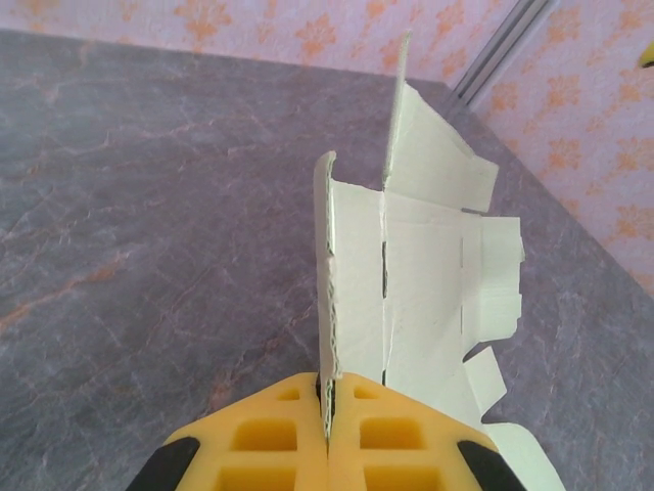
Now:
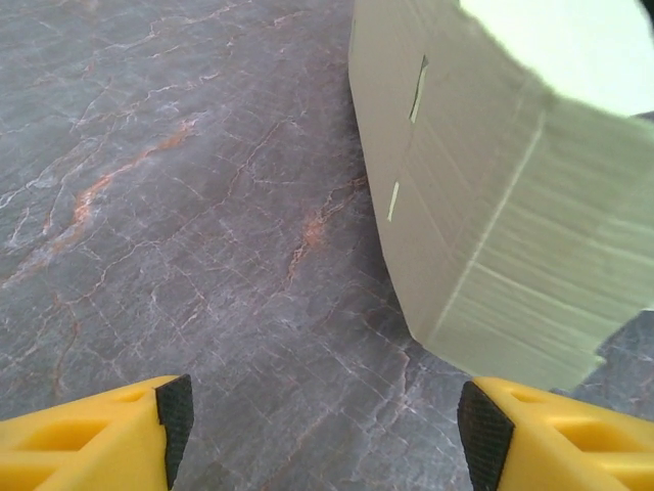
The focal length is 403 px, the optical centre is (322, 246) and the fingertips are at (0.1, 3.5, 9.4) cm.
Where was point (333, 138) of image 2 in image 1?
[257, 292]
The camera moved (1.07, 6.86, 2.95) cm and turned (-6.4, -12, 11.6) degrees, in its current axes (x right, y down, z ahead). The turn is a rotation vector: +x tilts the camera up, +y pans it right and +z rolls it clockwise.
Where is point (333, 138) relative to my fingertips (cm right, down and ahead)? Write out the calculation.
Same point in image 1: (257, 292)
Lens distortion: small
With the camera's turn undone = (257, 292) rotated by (6.4, 12, -11.6) degrees = (348, 250)
Shift in y = 250 - 138 = 112 px
Pixels from centre = 250 - 246 = 4 px
Depth = (focal length × move down - pixels from centre × move ahead) / shift = (403 × 6.86 - 4 × 2.95) / 112 = (2764.58 - 11.8) / 112 = 2752.78 / 112 = 24.6 cm
Right of the camera = (x - centre x) × depth / focal length = (333 - 322) × 24.6 / 403 = 0.7 cm
Down from the camera = (y - centre y) × depth / focal length = (138 - 246) × 24.6 / 403 = -6.6 cm
From the fingertips = (right, down, depth) - fingertips = (0.7, -6.6, 24.6) - (0.1, 3.5, 9.4) = (0.6, -10.1, 15.2) cm
Between the fingers? no
